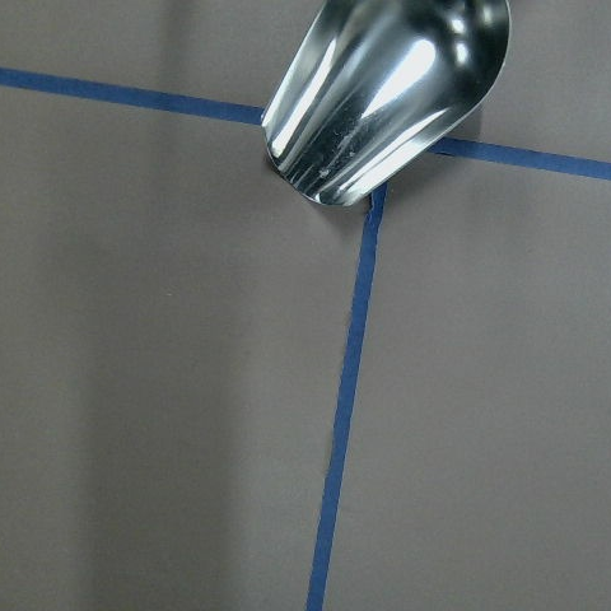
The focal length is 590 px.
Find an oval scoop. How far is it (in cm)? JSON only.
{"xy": [386, 75], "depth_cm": 31.8}
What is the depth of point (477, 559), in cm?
36.2
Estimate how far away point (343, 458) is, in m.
0.355
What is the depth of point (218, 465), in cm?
35.3
